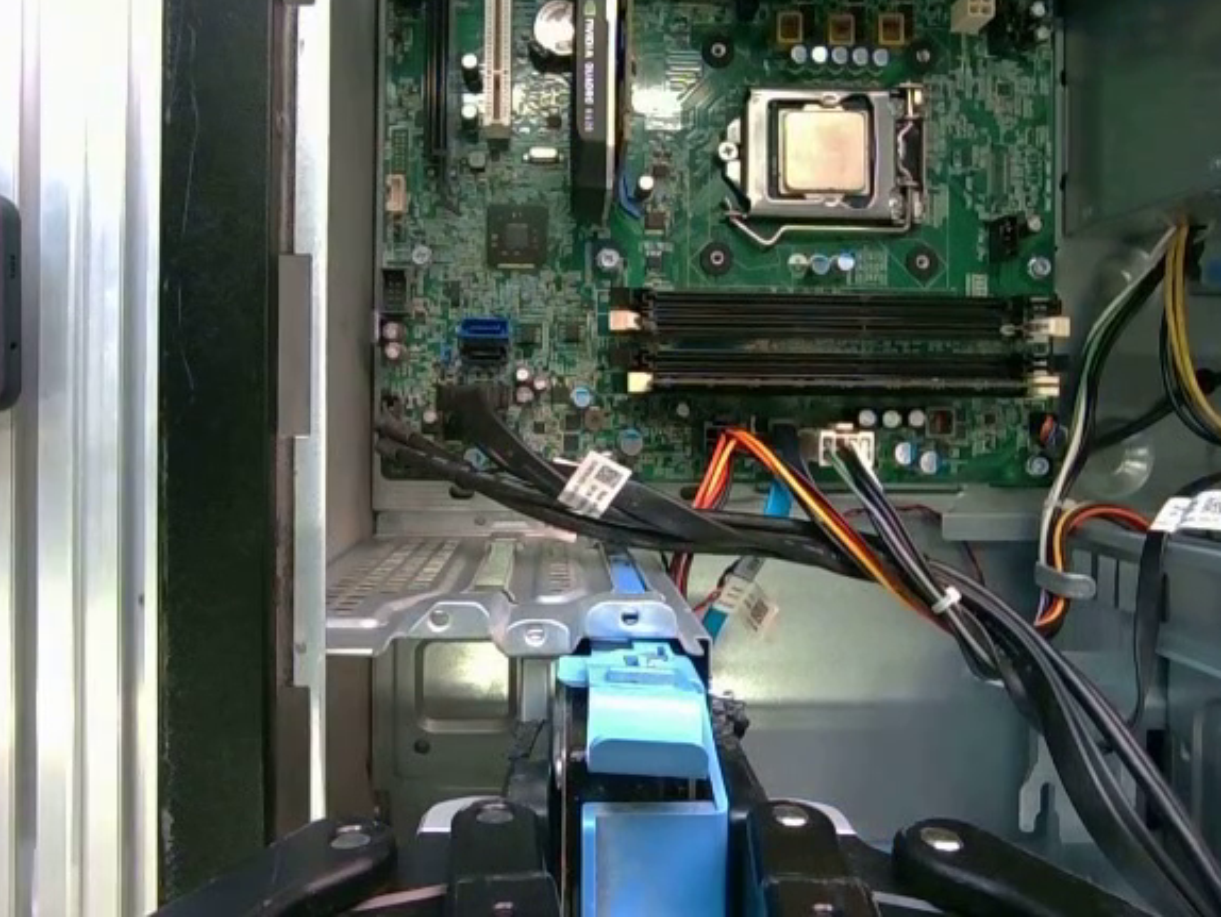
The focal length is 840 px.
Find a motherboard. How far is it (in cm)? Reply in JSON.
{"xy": [720, 149], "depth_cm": 30.0}
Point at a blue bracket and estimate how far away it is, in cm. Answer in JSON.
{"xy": [654, 858], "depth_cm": 11.3}
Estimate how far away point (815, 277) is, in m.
0.30
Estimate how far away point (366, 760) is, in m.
0.30
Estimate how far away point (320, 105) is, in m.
0.15
